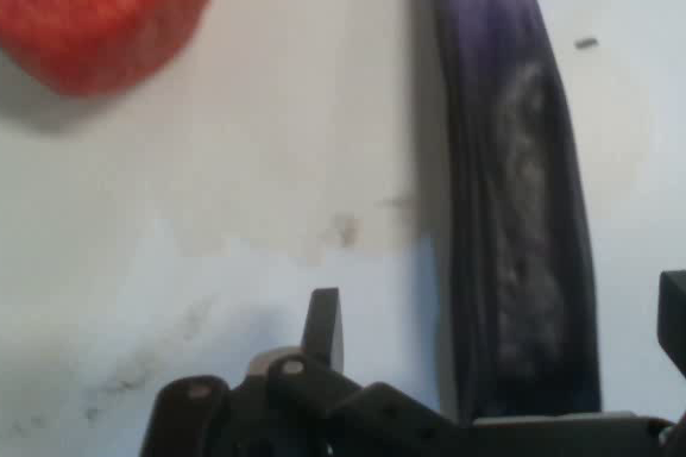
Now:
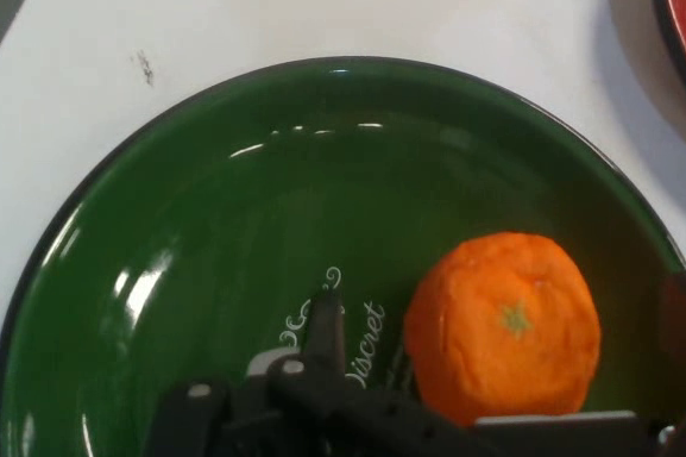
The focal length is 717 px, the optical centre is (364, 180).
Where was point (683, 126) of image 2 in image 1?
out of view
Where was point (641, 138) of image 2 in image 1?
out of view
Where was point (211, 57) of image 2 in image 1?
out of view
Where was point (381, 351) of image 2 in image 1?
out of view
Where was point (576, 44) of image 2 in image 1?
out of view
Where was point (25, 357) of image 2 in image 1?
out of view
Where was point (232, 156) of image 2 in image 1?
out of view
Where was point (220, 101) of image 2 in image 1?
out of view
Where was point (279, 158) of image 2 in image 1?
out of view
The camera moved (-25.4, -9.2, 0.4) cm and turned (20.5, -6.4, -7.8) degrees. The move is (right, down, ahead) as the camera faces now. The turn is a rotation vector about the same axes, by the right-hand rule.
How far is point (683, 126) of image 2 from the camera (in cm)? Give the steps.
Same point in image 1: out of view, so can't triangulate
Estimated depth ~ 30.0 cm
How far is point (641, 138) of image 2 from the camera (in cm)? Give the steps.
Same point in image 1: out of view, so can't triangulate
Estimated depth ~ 29.6 cm
